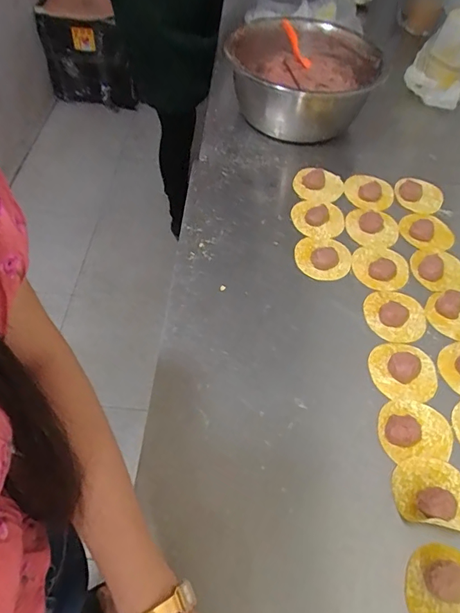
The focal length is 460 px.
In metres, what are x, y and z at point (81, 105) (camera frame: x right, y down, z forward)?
(-0.670, -0.909, 2.095)

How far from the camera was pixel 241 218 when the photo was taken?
2.384 feet

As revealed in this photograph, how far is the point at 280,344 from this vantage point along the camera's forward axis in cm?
58.2

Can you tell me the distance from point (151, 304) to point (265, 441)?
1.159 m

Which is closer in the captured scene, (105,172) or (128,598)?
(128,598)

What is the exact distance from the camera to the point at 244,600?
0.420m

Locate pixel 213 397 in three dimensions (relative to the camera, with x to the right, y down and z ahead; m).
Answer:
(-0.019, 0.105, 0.533)

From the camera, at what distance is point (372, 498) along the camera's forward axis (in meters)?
0.476

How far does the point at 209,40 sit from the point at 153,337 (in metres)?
0.885

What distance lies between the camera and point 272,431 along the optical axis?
518 millimetres

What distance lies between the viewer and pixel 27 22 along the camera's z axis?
2023mm

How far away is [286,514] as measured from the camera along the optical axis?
0.465 m

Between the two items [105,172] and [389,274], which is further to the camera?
[105,172]

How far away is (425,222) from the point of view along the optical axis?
72.0 cm

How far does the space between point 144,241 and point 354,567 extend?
147.6 cm

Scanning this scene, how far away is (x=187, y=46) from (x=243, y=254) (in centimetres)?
89.2

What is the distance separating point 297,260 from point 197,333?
0.626 feet

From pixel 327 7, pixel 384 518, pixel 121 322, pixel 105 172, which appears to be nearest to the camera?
pixel 384 518

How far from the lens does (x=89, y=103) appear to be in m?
2.083

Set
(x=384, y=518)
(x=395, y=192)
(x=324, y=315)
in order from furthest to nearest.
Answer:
(x=395, y=192), (x=324, y=315), (x=384, y=518)

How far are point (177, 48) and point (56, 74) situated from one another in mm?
1060

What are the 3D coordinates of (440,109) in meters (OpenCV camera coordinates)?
(0.422, -0.394, 0.927)

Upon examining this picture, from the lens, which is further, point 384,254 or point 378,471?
point 384,254
